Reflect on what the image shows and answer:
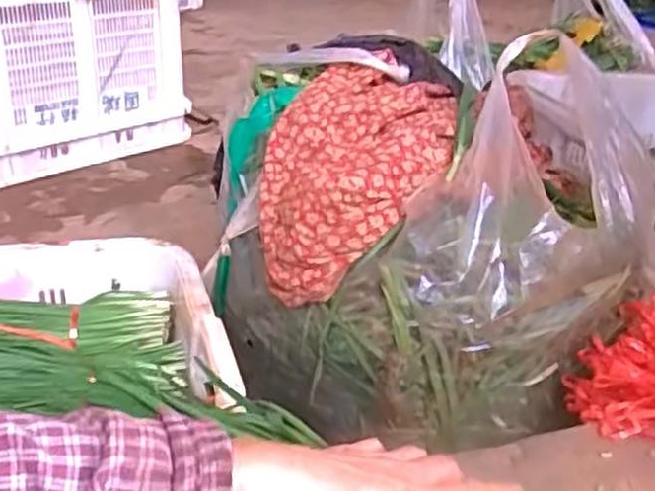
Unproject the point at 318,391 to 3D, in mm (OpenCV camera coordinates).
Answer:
(-9, 148, 736)

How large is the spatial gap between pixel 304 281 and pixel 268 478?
0.352m

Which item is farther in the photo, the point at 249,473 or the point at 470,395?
the point at 470,395

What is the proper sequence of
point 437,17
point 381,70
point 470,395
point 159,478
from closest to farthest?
point 159,478, point 470,395, point 381,70, point 437,17

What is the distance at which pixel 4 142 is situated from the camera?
1.668 metres

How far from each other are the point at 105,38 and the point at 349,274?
54.44 inches

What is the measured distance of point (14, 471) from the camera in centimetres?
30.4

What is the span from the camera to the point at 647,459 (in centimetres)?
56.7

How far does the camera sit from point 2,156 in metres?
1.684

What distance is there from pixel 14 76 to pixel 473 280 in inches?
55.02

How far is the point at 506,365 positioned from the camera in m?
0.659

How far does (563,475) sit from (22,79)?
153.2cm

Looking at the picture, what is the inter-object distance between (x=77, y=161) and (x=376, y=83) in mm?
1187

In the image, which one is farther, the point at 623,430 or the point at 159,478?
the point at 623,430

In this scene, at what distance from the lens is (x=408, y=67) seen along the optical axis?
2.858 ft

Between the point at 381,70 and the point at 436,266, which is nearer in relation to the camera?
the point at 436,266

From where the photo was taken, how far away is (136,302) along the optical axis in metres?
0.809

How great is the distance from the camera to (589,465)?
0.561 m

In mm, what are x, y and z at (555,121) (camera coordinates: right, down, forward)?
(290, -157, 932)

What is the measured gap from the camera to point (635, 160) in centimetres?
70.0

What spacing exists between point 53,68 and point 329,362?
132.3 cm

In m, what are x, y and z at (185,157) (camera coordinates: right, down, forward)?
(-0.392, -0.244, 2.013)

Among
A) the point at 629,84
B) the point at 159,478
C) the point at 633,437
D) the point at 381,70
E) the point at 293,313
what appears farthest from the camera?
the point at 629,84
